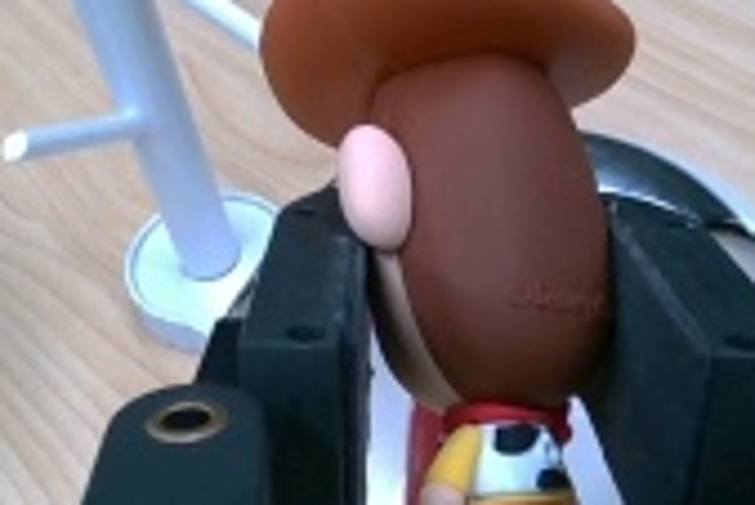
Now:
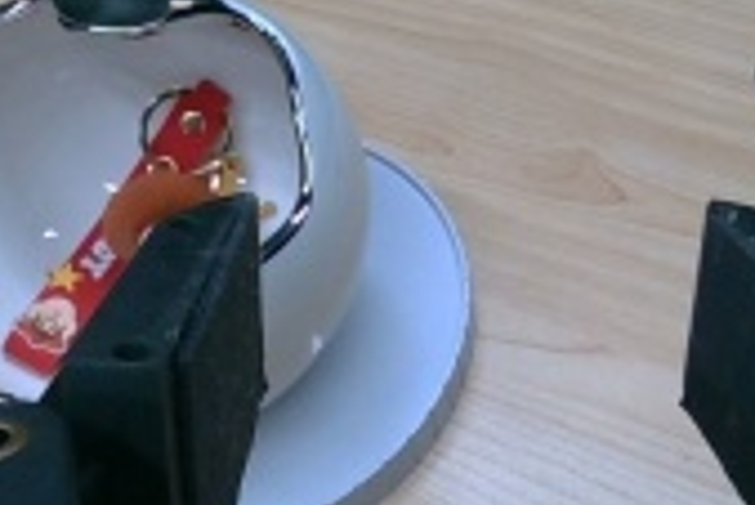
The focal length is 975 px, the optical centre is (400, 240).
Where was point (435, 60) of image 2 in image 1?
out of view
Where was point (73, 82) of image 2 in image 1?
hidden
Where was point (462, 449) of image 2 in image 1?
out of view
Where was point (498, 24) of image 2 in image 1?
out of view
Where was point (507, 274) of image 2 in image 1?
out of view
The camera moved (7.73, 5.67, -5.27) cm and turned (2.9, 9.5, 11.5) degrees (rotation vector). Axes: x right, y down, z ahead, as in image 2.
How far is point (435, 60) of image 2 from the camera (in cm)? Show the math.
Match in image 1: out of view, so can't triangulate
Depth ~ 39.9 cm
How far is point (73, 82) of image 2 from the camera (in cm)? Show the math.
Match in image 1: hidden, so can't triangulate
Depth ~ 29.8 cm
